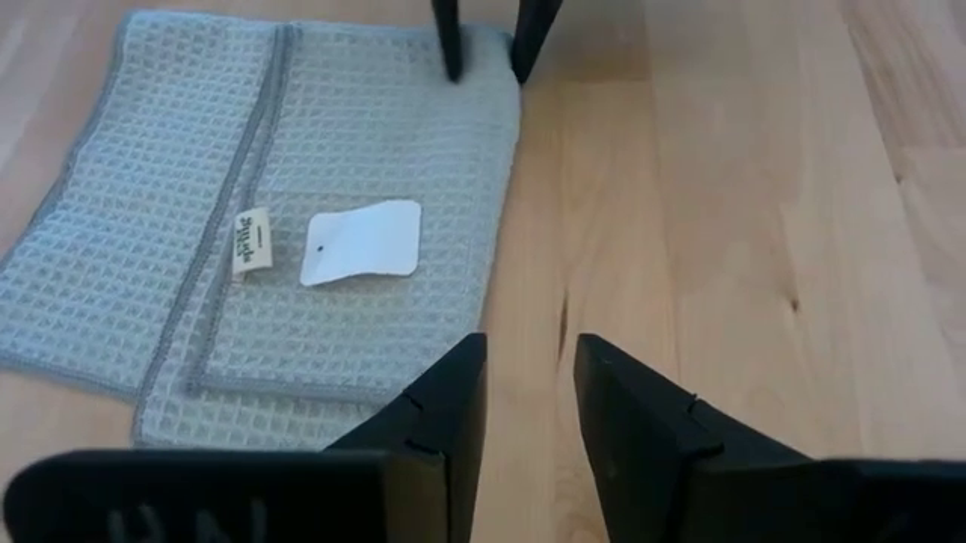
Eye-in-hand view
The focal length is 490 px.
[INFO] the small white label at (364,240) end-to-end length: 5.2 centimeters.
